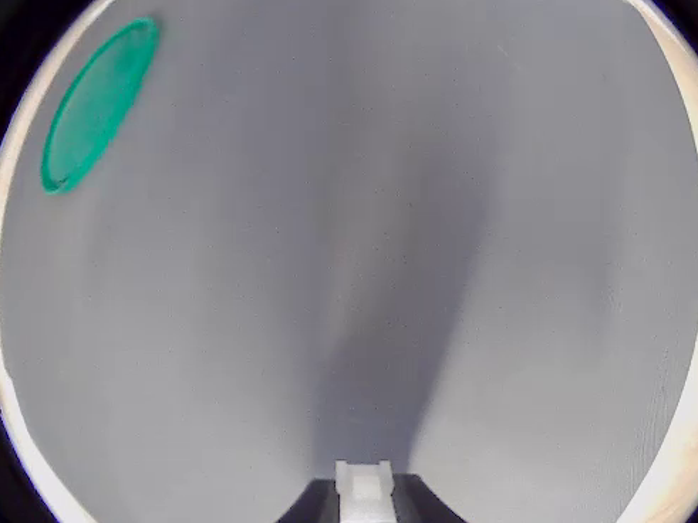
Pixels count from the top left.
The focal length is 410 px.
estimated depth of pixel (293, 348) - 9 cm
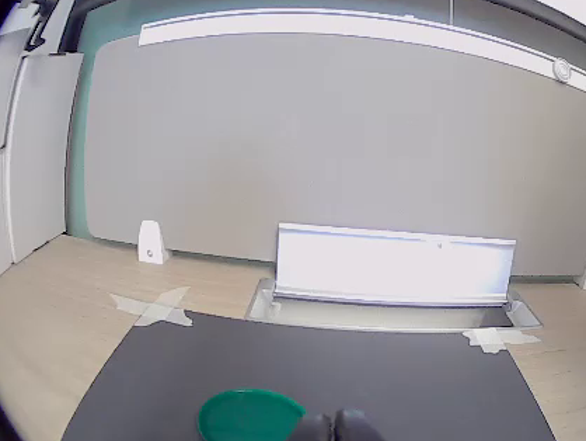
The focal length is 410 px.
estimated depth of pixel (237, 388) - 30 cm
